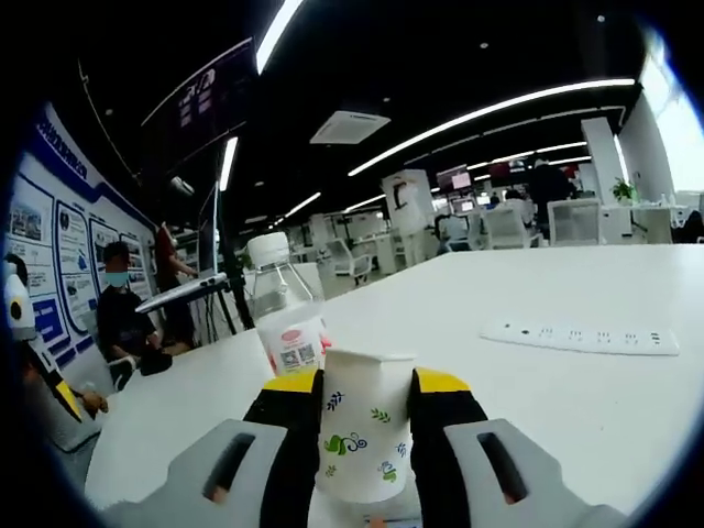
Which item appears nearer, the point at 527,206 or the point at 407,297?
the point at 407,297

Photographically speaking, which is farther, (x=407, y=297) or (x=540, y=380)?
(x=407, y=297)

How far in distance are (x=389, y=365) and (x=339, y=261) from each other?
11.077 ft

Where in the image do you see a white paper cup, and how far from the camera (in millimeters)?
[365, 435], 82 millimeters

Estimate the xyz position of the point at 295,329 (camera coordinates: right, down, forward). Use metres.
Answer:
(-0.048, 0.043, 0.157)

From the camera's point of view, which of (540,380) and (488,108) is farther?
(488,108)

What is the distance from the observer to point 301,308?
16.3 cm

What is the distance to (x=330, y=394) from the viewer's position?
0.090m

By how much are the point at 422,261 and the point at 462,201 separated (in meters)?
1.143

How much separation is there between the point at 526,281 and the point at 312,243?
5190 mm

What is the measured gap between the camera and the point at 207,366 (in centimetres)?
33.2

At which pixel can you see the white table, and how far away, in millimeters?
(528, 385), 156 millimeters

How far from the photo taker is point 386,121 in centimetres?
290.6

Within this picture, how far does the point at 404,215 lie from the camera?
10.777ft

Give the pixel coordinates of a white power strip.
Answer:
[581, 337]

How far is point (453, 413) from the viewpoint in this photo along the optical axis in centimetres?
6.5

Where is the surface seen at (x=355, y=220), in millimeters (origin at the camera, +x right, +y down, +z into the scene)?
(-168, -1125, 5315)

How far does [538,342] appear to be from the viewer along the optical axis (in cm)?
20.9

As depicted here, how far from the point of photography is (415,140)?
4005mm

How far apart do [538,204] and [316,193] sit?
4536 mm
